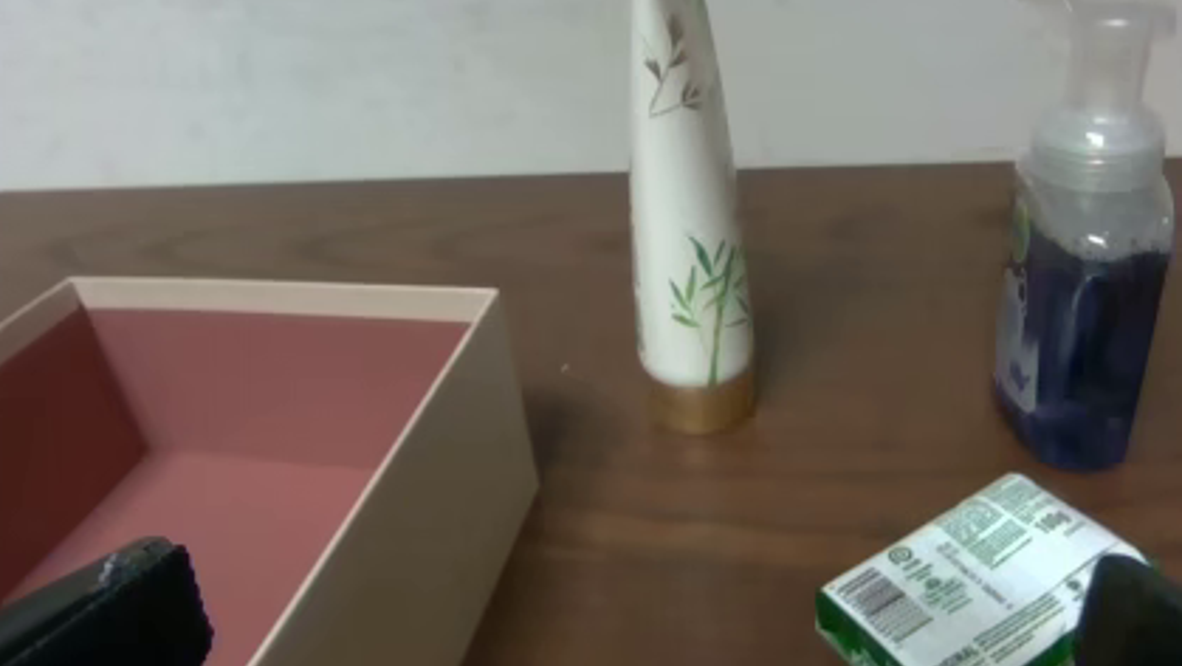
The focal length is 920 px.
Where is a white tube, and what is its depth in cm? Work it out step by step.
Location: (689, 184)
Endpoints: (629, 162), (733, 152)
Size in the image = √((733 − 629)² + (162 − 152)²) = 104 px
Real size ≈ 3.8 cm
Depth = focal length × real size / size in the image = 920 × 3.8 / 104 = 33.6 cm
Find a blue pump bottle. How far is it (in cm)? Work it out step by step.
Location: (1087, 266)
Endpoints: (1014, 222), (1171, 236)
Size in the image = √((1171 − 1014)² + (236 − 222)²) = 158 px
Real size ≈ 5.0 cm
Depth = focal length × real size / size in the image = 920 × 5.0 / 158 = 29.1 cm
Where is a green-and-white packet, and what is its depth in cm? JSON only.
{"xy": [974, 613], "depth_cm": 25.9}
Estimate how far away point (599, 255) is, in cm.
53.0
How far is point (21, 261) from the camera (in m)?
0.608
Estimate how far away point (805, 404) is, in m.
0.392
